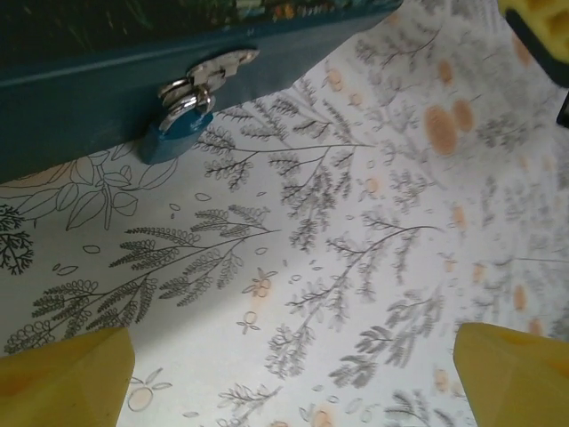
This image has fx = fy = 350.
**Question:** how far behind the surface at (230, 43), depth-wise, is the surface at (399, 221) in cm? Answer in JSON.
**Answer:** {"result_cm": 13.8}

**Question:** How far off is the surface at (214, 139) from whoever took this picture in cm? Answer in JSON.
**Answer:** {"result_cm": 15.9}

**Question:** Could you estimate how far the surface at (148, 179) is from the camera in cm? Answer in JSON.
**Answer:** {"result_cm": 14.0}

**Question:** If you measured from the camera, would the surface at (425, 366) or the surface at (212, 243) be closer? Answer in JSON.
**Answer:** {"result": "surface at (212, 243)"}

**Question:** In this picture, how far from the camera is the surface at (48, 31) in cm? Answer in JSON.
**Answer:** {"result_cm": 6.2}

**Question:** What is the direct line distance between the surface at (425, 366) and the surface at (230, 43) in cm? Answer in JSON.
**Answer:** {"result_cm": 21.5}

